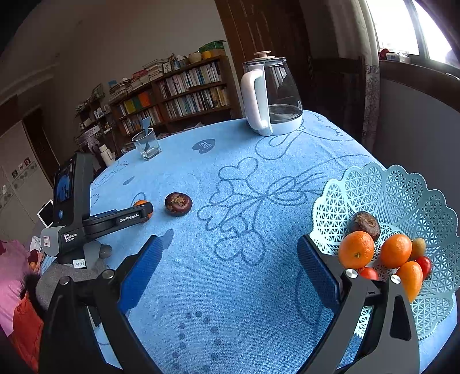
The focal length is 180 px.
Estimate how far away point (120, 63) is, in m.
1.548
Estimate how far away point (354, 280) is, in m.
0.059
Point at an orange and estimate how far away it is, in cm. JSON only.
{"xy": [356, 246], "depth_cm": 12.6}
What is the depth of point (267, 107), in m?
0.356
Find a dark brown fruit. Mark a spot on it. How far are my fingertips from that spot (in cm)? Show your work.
Where the fingertips would meet: at (229, 237), depth ≈ 12.9 cm
Dark brown fruit: at (178, 203), depth ≈ 26.3 cm
Ahead = object depth - fingertip depth = 26.3 - 12.9 = 13.4 cm
Right of the fingertips ≈ -7.8 cm
Down from the fingertips ≈ -1.4 cm
Total distance = √(ahead² + right² + down²) = √(13.4² + (-7.8)² + (-1.4)²) = 15.6 cm
